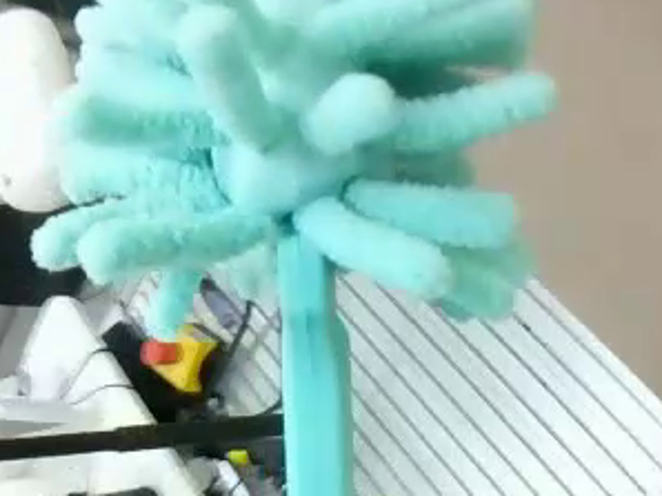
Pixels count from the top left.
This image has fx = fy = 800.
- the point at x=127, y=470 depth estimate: 1.068 metres
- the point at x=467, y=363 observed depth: 0.876 metres
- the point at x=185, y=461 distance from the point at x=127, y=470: 0.086 metres
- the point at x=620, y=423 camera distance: 0.754 metres
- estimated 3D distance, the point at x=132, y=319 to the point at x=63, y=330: 0.115 metres
